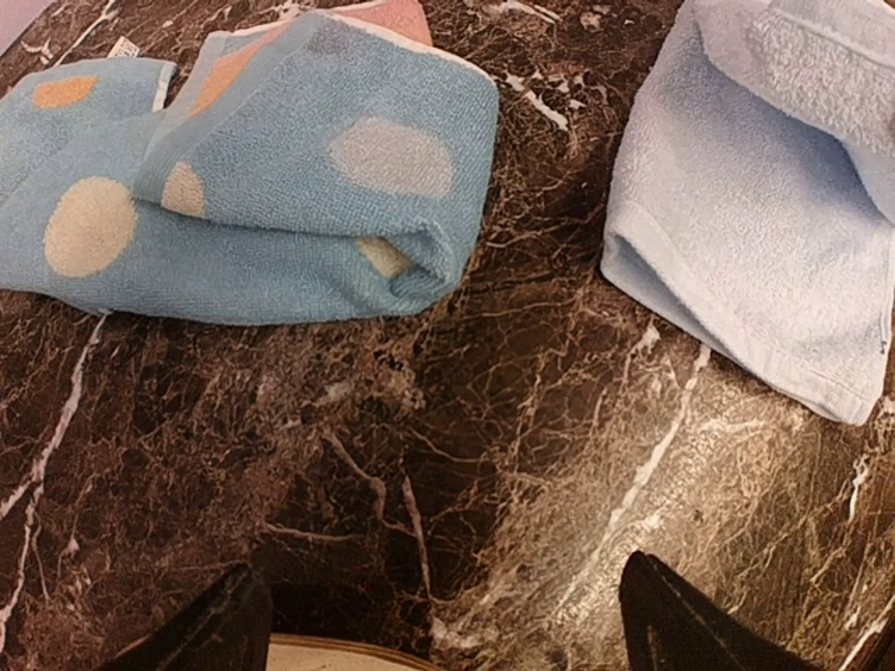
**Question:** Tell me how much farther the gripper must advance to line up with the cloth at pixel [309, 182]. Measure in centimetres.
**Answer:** 9.4 cm

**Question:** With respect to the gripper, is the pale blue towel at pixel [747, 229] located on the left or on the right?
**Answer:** Right

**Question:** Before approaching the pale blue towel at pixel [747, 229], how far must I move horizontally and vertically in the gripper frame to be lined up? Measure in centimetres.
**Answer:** Right: 13.3 cm, up: 5.8 cm

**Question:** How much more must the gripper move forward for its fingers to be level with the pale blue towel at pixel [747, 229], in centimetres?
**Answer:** 11.7 cm

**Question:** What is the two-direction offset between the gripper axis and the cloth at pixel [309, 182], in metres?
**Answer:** Left: 0.044 m, up: 0.073 m

